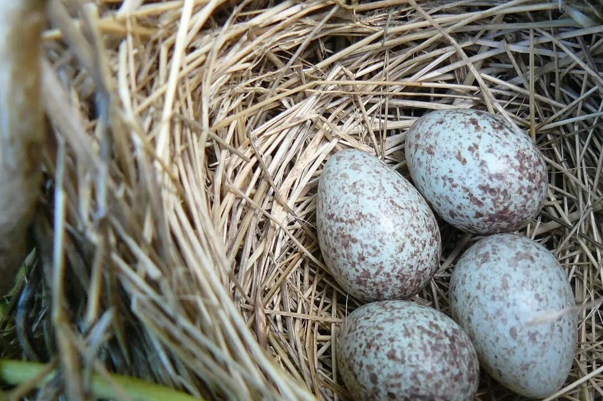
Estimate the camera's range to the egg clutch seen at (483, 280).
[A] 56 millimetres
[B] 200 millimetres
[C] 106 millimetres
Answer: [C] 106 millimetres
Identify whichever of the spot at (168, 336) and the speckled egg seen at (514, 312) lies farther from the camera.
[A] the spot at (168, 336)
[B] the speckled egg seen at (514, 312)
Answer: [B] the speckled egg seen at (514, 312)
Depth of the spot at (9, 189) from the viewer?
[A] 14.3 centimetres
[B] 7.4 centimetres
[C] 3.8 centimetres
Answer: [B] 7.4 centimetres
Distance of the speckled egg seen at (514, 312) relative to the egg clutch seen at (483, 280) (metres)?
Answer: 0.006 metres
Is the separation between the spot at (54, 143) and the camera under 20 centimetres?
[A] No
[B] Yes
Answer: [B] Yes
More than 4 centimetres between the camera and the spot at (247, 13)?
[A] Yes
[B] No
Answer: [A] Yes
